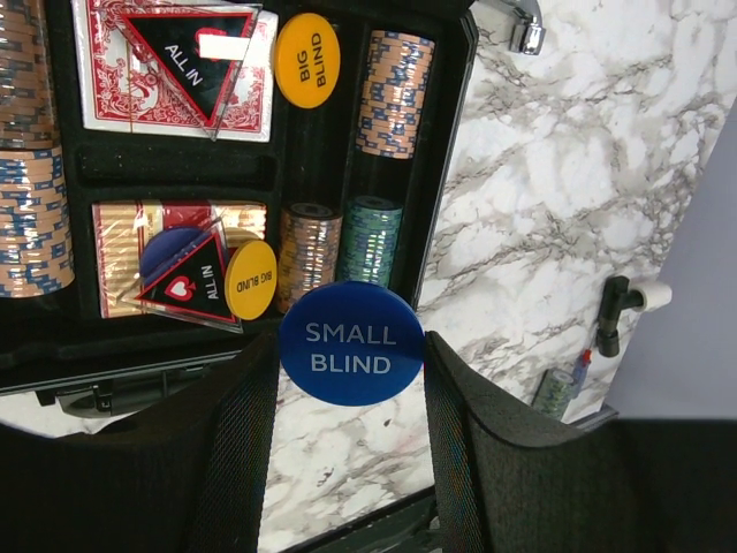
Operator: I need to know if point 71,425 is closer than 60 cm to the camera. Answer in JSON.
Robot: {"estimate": true}
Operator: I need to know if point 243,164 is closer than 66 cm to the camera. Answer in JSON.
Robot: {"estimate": true}
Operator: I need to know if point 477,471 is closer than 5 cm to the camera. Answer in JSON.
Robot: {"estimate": false}
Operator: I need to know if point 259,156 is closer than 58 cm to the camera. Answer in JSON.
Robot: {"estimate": true}
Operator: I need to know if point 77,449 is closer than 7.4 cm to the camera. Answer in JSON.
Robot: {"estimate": true}
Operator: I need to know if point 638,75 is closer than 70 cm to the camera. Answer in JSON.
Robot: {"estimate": true}
